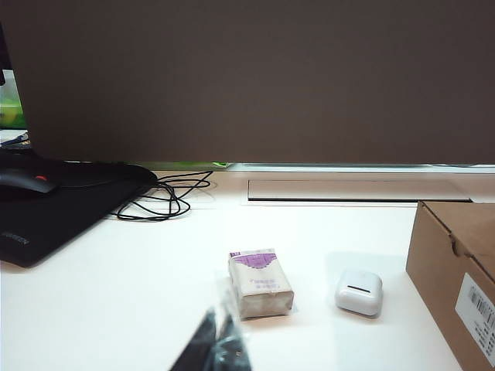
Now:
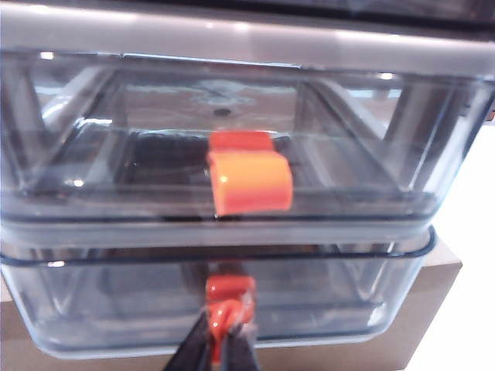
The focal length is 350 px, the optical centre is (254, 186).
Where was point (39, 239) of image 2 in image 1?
out of view
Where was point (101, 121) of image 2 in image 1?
out of view
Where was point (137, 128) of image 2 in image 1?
out of view
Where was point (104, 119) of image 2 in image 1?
out of view
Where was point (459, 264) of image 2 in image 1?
out of view
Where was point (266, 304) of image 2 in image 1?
out of view
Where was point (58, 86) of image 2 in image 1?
out of view
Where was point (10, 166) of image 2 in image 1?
out of view
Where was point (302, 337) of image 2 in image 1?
out of view
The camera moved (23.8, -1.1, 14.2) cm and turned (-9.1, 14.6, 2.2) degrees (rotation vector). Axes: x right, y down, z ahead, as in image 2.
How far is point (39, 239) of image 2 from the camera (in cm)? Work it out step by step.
Same point in image 1: out of view, so can't triangulate
Estimated depth: about 8.9 cm
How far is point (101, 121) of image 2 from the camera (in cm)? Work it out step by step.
Same point in image 1: out of view, so can't triangulate
Estimated depth: about 8.6 cm
